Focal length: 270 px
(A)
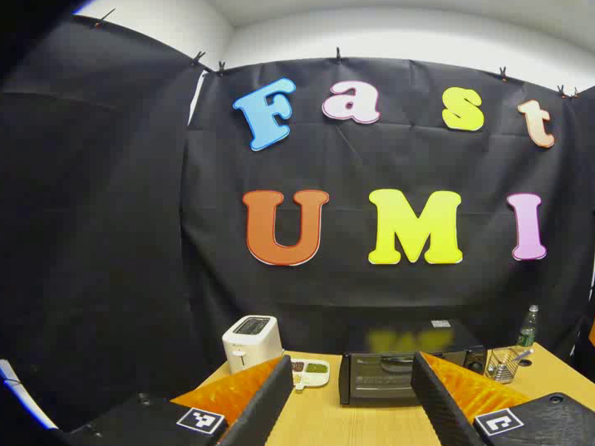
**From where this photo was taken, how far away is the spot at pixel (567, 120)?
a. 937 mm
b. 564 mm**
b

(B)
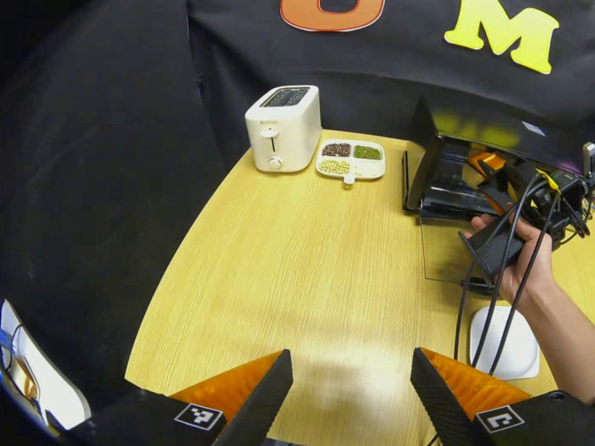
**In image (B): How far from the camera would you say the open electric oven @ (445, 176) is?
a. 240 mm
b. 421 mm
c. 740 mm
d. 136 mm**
b

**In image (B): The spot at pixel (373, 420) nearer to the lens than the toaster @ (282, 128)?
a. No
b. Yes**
b

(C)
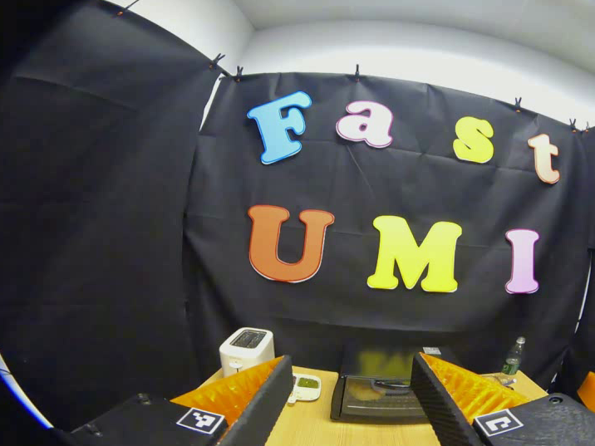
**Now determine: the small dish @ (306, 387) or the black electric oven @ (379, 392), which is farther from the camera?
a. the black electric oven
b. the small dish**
b

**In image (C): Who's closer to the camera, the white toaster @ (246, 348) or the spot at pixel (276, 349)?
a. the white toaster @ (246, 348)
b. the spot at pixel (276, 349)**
a

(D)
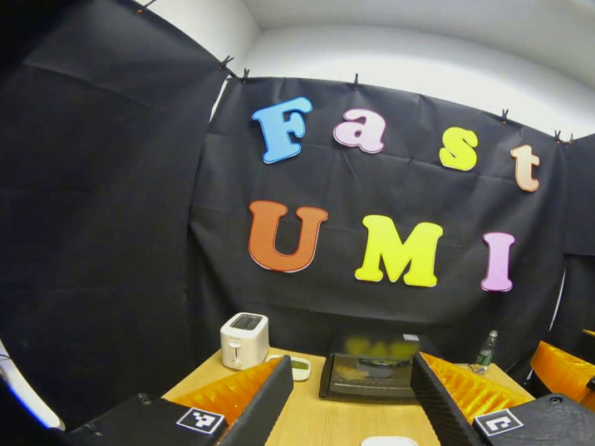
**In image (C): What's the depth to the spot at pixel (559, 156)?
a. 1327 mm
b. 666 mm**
b

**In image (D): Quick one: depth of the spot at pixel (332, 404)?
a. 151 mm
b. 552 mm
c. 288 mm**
b

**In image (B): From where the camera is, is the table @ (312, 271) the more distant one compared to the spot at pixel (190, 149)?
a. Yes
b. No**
b

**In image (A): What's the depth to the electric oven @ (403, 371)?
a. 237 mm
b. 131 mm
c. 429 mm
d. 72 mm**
c

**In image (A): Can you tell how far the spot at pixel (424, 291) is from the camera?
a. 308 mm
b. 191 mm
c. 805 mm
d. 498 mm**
c

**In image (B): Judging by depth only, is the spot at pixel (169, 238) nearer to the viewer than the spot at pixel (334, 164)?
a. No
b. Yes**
a

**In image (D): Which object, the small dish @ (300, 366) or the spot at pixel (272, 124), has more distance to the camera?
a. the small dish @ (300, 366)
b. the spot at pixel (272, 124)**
b

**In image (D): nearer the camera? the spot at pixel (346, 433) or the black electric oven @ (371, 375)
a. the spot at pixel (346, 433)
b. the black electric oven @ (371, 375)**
a

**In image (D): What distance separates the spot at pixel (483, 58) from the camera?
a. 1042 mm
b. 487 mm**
a

